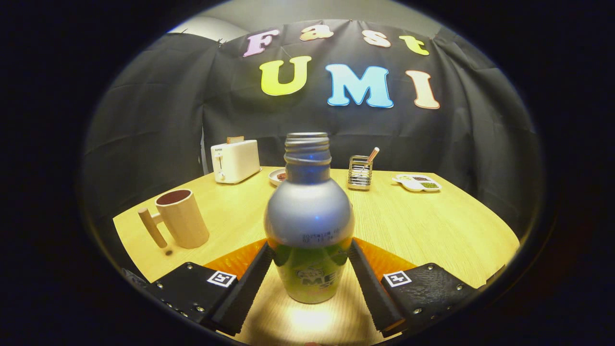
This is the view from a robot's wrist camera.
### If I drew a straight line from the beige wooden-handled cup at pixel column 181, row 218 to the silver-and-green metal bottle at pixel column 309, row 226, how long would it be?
24.9 cm

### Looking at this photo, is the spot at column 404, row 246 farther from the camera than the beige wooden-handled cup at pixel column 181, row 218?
yes

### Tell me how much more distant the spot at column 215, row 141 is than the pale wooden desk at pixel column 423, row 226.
69.2 cm

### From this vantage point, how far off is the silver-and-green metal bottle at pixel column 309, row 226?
9.0 cm

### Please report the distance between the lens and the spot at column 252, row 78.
73.9 cm

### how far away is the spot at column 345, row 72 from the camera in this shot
61.1 cm

